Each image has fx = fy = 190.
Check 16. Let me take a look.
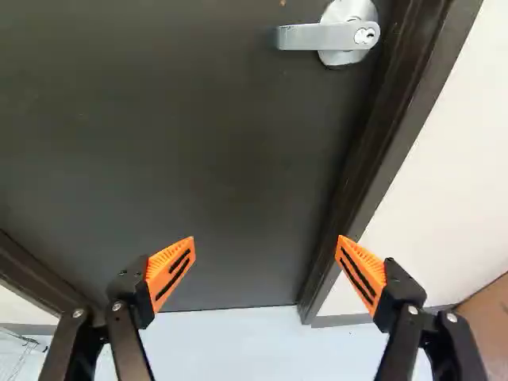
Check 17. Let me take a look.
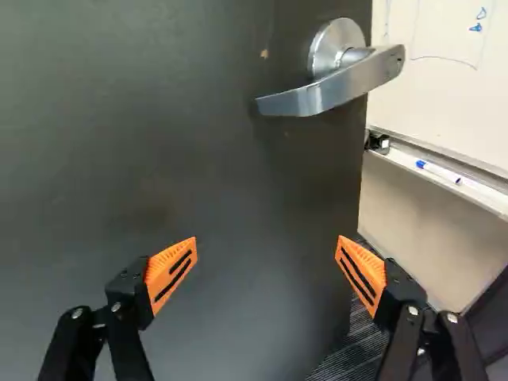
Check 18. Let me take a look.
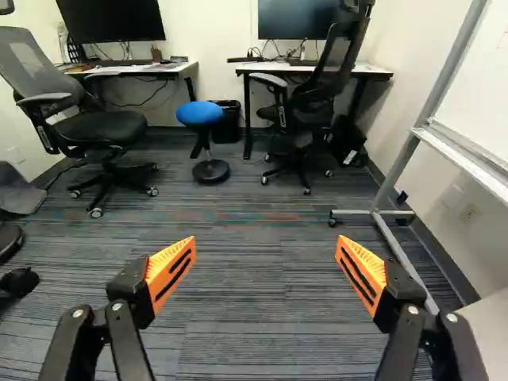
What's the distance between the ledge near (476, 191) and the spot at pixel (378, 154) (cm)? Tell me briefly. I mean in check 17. Close to 28.1 centimeters.
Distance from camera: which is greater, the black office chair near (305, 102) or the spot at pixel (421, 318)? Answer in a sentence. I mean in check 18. It's the black office chair near (305, 102).
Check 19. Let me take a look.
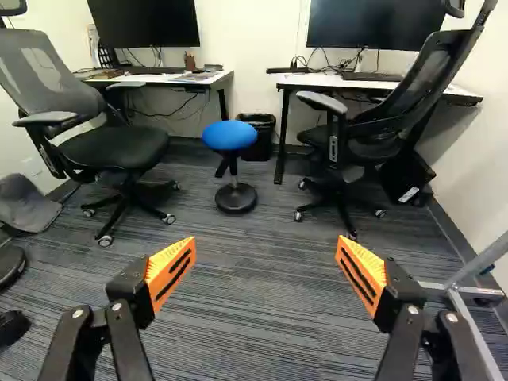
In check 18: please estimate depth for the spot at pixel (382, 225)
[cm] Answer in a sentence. It's roughly 115.2 centimeters from the lens.
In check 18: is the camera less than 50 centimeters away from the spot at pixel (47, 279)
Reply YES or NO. NO
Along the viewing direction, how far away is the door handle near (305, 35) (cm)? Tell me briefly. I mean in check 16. 22.3 centimeters.
